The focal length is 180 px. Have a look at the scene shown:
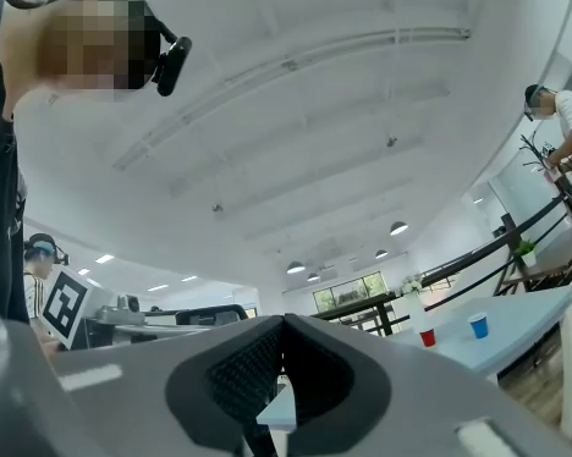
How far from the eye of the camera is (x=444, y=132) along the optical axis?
277.2cm

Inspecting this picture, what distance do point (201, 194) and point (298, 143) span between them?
2107mm

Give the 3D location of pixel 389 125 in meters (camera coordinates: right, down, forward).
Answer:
(1.916, -1.925, 2.920)

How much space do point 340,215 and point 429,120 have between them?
3.36 metres

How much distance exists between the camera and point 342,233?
640.8 centimetres

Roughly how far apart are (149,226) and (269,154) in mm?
2393

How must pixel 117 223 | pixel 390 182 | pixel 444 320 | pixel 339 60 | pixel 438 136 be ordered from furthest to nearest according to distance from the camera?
pixel 390 182 > pixel 438 136 > pixel 117 223 > pixel 339 60 > pixel 444 320

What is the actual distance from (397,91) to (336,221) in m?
3.91

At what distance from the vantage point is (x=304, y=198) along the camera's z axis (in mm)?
4398

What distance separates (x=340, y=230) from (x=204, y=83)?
5.74 metres

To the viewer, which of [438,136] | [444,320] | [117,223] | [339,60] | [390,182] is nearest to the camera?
[444,320]

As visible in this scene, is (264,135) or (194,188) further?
(194,188)

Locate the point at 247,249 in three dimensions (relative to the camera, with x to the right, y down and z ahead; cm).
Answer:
(-119.2, 66.2, 563.8)

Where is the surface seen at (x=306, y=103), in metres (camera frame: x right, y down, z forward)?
(0.285, -1.790, 2.343)

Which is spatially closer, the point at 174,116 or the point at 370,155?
the point at 174,116

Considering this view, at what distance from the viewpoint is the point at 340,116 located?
263.8 centimetres

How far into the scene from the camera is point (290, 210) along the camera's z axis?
15.445ft

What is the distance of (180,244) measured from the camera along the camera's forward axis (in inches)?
132.83

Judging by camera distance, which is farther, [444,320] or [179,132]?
[179,132]

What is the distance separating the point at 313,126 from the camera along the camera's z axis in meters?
2.72

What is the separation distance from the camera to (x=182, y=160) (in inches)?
103.78

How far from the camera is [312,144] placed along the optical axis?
10.099ft

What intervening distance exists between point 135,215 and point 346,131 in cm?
377.5
